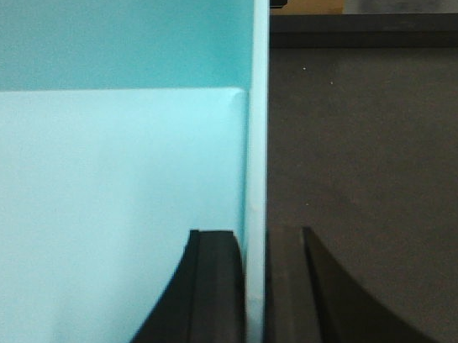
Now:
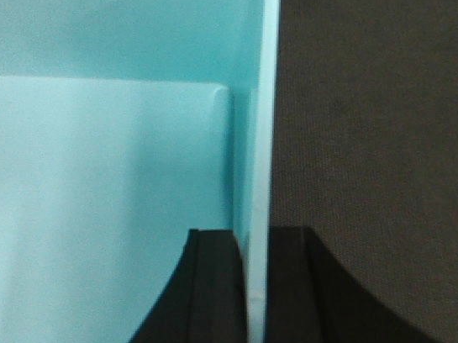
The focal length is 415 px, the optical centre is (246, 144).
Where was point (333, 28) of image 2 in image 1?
[342, 224]
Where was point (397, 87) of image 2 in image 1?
[385, 266]
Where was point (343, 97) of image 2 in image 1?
[349, 271]
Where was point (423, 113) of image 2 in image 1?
[403, 286]
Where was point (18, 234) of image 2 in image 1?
hidden
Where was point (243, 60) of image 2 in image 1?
hidden
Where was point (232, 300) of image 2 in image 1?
on the gripper
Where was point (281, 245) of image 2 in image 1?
on the gripper
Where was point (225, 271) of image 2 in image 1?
on the gripper
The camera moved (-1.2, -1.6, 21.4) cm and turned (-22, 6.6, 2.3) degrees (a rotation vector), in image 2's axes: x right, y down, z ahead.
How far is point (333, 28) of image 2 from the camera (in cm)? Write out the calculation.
In image 1: (342, 224)
Lens distortion: small
With the camera's turn undone = (342, 224) rotated by (22, -6.6, -2.3) degrees = (292, 60)
Disparity in x = 292 - 333 = -41 px
Pixels from centre = 292 - 246 = 46 px
Depth = (focal length * move right - pixels from centre * move ahead) / disparity = (415 * (-1.2) - 46 * 21.4) / (-41) = (-498 - 984.4) / (-41) = -1482.4 / (-41) = 36.2 cm
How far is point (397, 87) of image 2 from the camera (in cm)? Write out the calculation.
In image 1: (385, 266)
Lens distortion: small
With the camera's turn undone = (385, 266) rotated by (22, -6.6, -2.3) degrees = (331, 98)
Disparity in x = 331 - 397 = -66 px
Pixels from centre = 331 - 246 = 85 px
Depth = (focal length * move right - pixels from centre * move ahead) / disparity = (415 * (-1.2) - 85 * 21.4) / (-66) = (-498 - 1819) / (-66) = -2317 / (-66) = 35.1 cm
